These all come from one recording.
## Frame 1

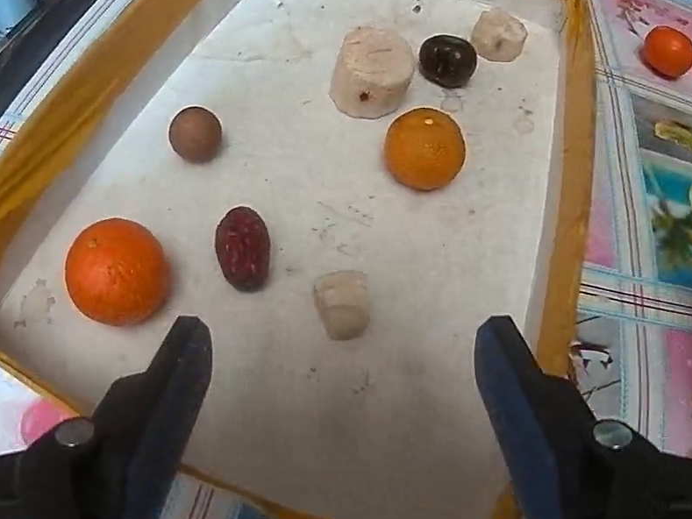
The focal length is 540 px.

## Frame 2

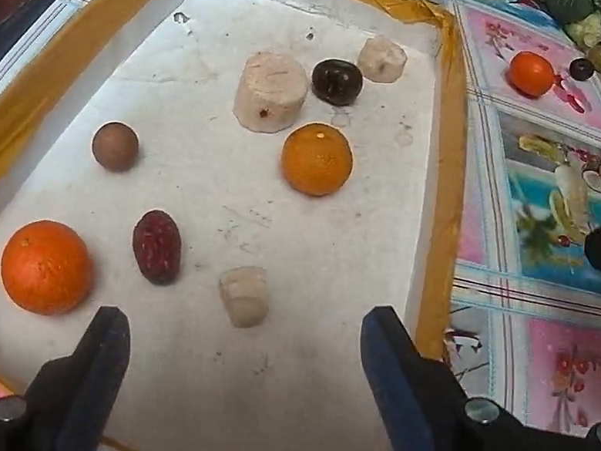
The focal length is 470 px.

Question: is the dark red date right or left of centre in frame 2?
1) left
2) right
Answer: 1)

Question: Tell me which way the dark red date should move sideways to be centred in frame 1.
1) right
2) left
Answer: 1)

